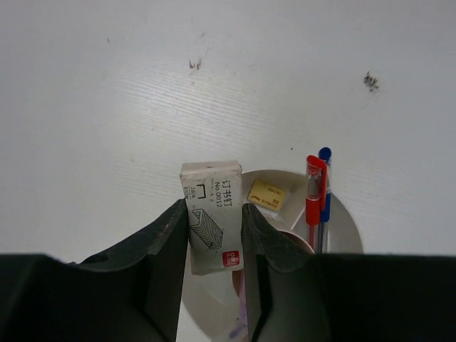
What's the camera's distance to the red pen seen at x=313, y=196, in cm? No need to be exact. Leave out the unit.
19

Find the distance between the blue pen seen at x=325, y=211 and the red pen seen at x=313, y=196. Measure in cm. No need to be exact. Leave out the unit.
2

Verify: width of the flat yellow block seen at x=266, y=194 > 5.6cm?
No

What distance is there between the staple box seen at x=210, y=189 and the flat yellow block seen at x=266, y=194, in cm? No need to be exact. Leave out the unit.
15

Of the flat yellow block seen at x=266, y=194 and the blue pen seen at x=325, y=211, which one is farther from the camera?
flat yellow block

